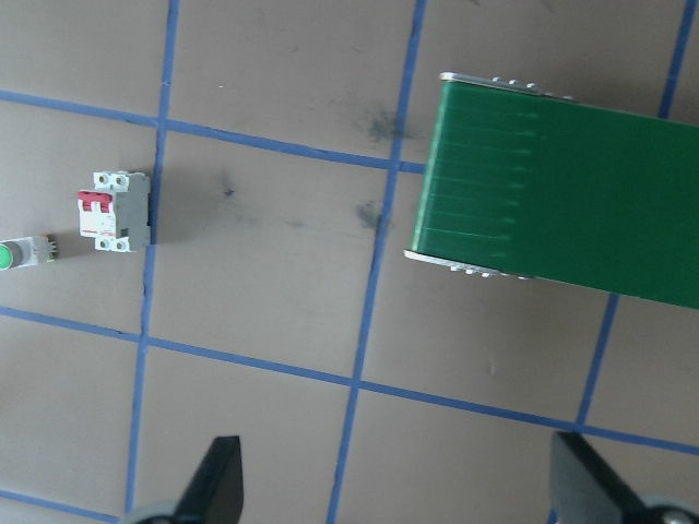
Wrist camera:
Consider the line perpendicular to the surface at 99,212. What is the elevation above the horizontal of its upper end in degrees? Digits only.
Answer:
81
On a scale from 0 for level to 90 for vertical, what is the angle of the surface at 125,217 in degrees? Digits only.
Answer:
88
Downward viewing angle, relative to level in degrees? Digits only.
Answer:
78
